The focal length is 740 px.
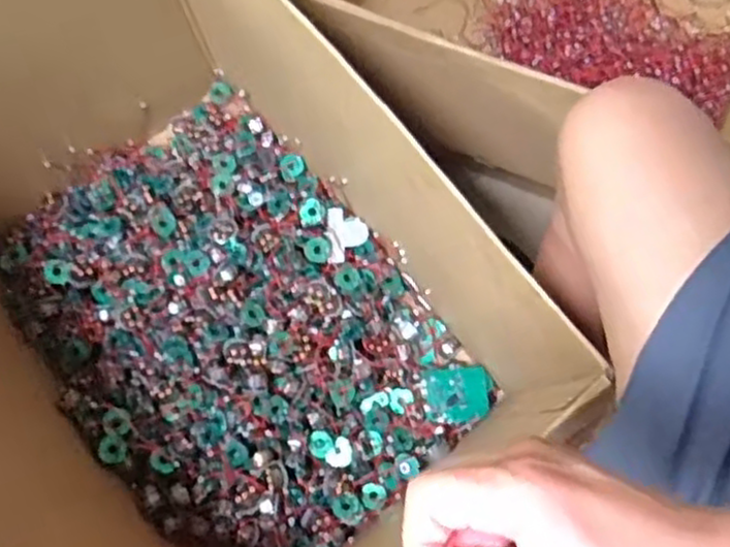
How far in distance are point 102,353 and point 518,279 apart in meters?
0.586

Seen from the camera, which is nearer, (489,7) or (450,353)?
(450,353)

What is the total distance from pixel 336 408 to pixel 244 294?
187 millimetres

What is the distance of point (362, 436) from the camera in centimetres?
91.8

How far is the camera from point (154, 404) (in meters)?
0.907

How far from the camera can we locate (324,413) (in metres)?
0.929

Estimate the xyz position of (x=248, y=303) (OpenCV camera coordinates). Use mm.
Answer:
(-152, 39, 948)

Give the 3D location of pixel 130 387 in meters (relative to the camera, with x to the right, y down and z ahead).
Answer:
(-0.295, 0.143, 0.920)

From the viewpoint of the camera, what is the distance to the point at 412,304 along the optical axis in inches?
40.32

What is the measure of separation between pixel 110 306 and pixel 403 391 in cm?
40.3

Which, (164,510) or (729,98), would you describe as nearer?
(164,510)

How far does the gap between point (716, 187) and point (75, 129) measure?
0.791 metres

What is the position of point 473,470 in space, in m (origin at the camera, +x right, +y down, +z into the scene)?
(0.041, 0.076, 0.286)

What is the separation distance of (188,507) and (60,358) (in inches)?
10.26

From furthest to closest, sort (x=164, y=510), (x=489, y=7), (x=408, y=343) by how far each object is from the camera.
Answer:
(x=489, y=7) → (x=408, y=343) → (x=164, y=510)

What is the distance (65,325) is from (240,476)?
12.12 inches

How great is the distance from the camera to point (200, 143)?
41.38 inches

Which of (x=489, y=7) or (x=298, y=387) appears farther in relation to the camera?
(x=489, y=7)

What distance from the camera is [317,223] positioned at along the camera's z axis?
38.91 inches

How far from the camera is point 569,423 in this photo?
0.572m

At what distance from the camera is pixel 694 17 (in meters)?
1.111

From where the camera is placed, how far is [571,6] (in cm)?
109.7

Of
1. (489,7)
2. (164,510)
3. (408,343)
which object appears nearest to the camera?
(164,510)
